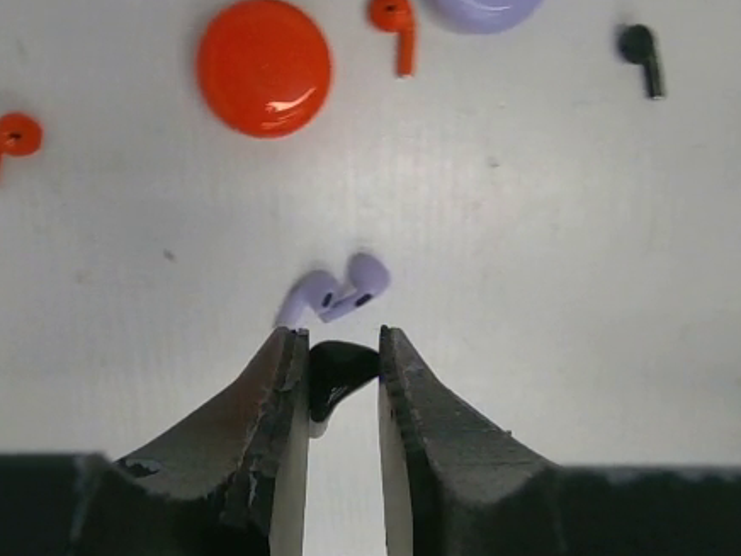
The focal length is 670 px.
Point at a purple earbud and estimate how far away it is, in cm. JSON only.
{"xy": [367, 278], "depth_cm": 27.1}
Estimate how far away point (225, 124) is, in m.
0.253
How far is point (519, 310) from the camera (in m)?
0.285
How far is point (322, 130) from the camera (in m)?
0.258
